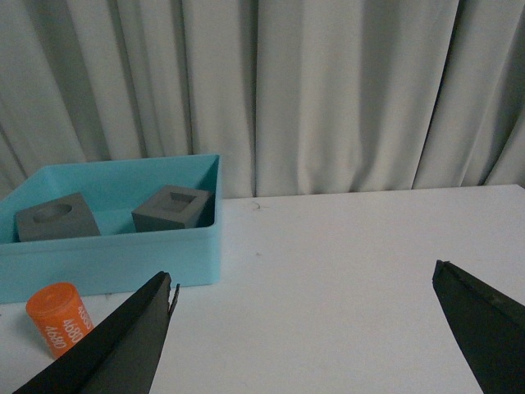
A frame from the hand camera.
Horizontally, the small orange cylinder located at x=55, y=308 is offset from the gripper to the left.
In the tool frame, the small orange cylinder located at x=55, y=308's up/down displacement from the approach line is 7 inches down.
